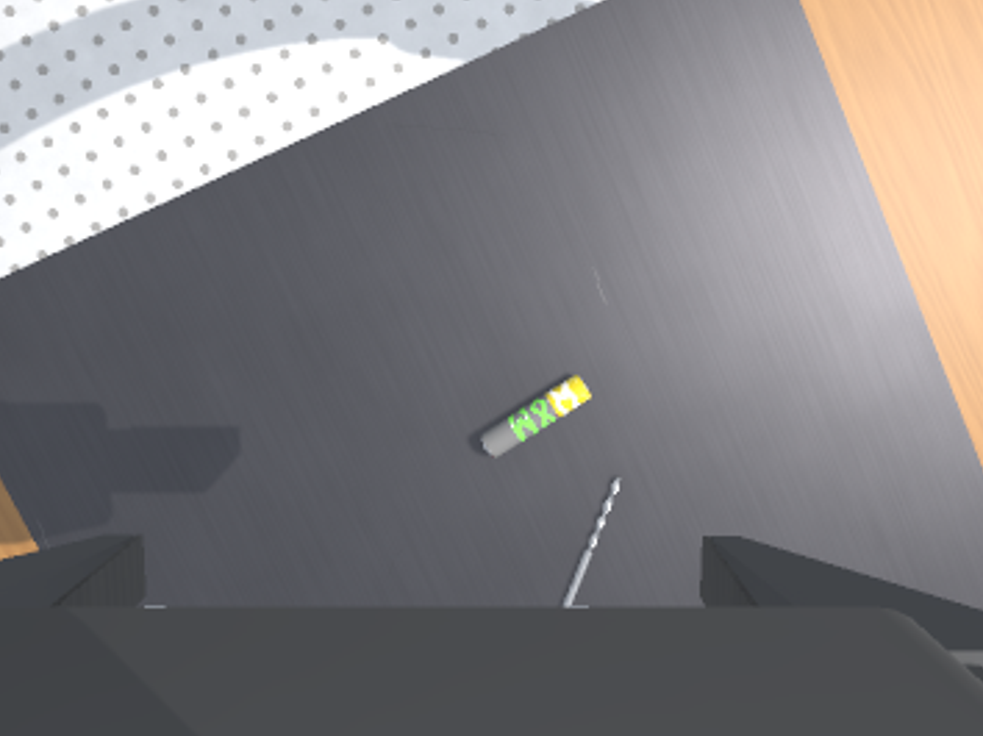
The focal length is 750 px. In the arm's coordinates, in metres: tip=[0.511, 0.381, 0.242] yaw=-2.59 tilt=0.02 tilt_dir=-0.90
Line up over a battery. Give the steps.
Battery: at (534, 415)
Spot straight below the gripper: (469, 375)
Offset right in the image ≈ 0.025 m
Offset up in the image ≈ -0.013 m
Image right, in the arm's axes = (cos(yaw), sin(yaw)) = (cos(-2.59), sin(-2.59)) = (-0.852, -0.524)
Image up, in the arm's axes = (-sin(yaw), cos(yaw)) = (0.524, -0.852)
Move = offset right · image right + offset up · image up = 0.025 · (-0.852, -0.524) + (-0.013) · (0.524, -0.852) = (-0.028, -0.002) m
New position = tip + move = (0.511, 0.381) + (-0.028, -0.002) = (0.483, 0.379) m
Distance to move = √((-0.028)² + (-0.002)²) = 0.028 m
Already lined up (within 0.02 m)? 0.028 ≥ 0.02, so no
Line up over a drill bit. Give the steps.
Drill bit: at (592, 542)
Spot straight below the gripper: (469, 375)
Offset right in the image ≈ 0.049 m
Offset up in the image ≈ -0.065 m
Image right, in the arm's axes = (cos(yaw), sin(yaw)) = (cos(-2.59), sin(-2.59)) = (-0.852, -0.524)
Image up, in the arm's axes = (-sin(yaw), cos(yaw)) = (0.524, -0.852)
Move = offset right · image right + offset up · image up = 0.049 · (-0.852, -0.524) + (-0.065) · (0.524, -0.852) = (-0.076, 0.030) m
New position = tip + move = (0.511, 0.381) + (-0.076, 0.030) = (0.435, 0.411) m
Distance to move = √((-0.076)² + 0.030²) = 0.082 m
Already lined up (within 0.02 m)? 0.082 ≥ 0.02, so no
